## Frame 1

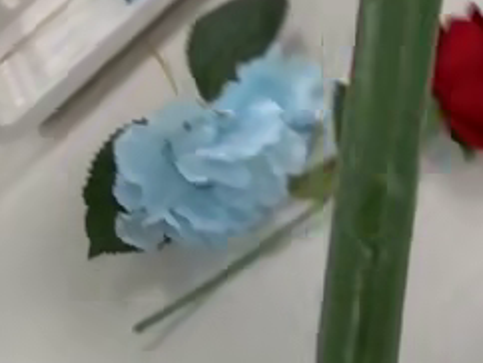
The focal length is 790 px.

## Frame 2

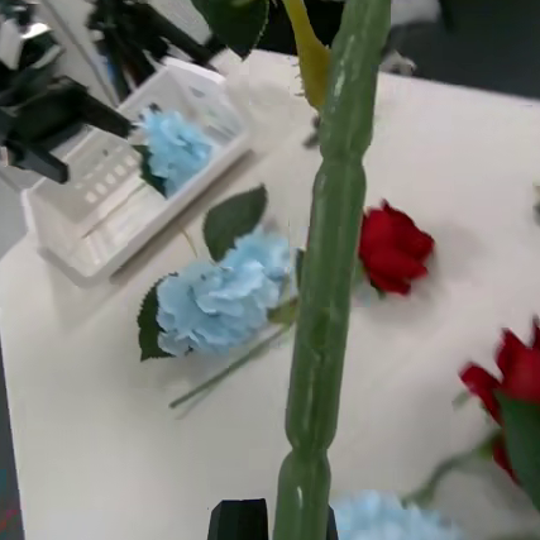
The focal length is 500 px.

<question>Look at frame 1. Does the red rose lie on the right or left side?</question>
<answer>Right</answer>
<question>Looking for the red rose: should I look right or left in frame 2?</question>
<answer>Right</answer>
